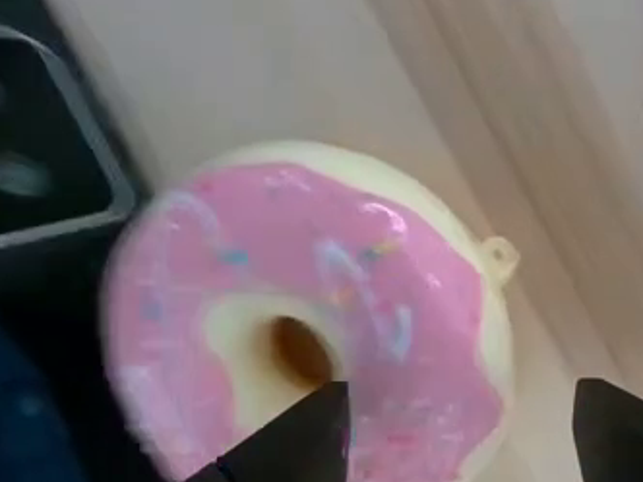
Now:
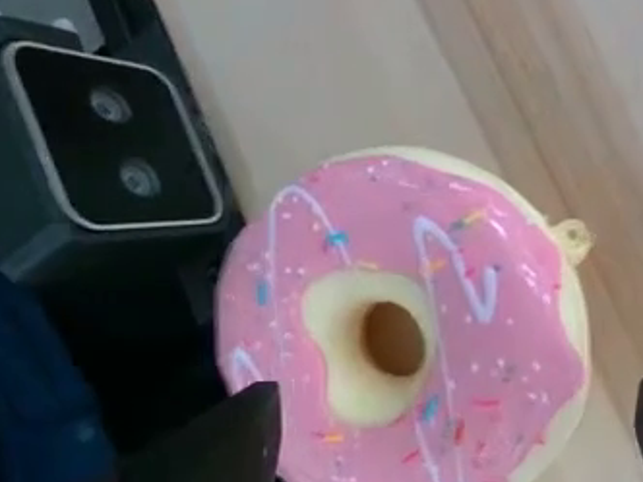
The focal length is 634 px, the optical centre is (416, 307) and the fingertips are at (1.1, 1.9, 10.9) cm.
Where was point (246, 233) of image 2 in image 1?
[138, 241]
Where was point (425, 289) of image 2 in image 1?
[334, 316]
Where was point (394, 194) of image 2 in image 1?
[297, 211]
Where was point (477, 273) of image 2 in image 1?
[390, 307]
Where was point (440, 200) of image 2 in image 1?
[349, 222]
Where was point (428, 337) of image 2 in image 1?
[340, 362]
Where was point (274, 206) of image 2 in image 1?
[162, 213]
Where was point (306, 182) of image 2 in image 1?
[200, 190]
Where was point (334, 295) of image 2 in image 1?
[234, 313]
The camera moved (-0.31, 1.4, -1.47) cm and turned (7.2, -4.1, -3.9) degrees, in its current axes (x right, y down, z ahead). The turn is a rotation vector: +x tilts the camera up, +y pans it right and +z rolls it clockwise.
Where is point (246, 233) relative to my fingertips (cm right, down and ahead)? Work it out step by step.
In image 1: (138, 241)
Lens distortion: small
With the camera's turn undone = (138, 241) rotated by (-7.2, 4.1, 3.9) degrees = (194, 305)
Disparity in y = 305 - 233 = 72 px
Pixels from centre = 305 - 307 = -2 px
Depth = (focal length * move down - pixels from centre * move ahead) / disparity = (634 * 1.4 - (-2) * (-1.47)) / 72 = (887.6 - 2.94) / 72 = 884.66 / 72 = 12.3 cm
Right of the camera = (x - centre x) * depth / focal length = (246 - 416) * 12.3 / 634 = -3.3 cm
Down from the camera = (y - centre y) * depth / focal length = (233 - 307) * 12.3 / 634 = -1.4 cm
Offset = (right, down, depth) - fingertips = (-3.3, -1.4, 12.3) - (1.1, 1.9, 10.9) = (-4.4, -3.3, 1.4) cm
Between the fingers? no
